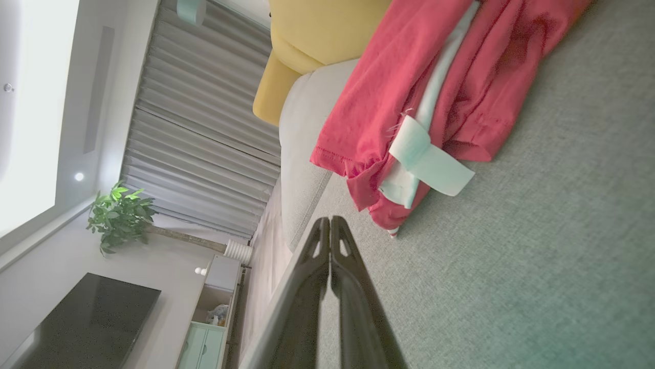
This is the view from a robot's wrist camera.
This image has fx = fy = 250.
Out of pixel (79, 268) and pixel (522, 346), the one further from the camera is pixel (79, 268).
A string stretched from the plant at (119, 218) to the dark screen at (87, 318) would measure 1.2 m.
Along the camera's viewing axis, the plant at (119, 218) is 2.8 m out.
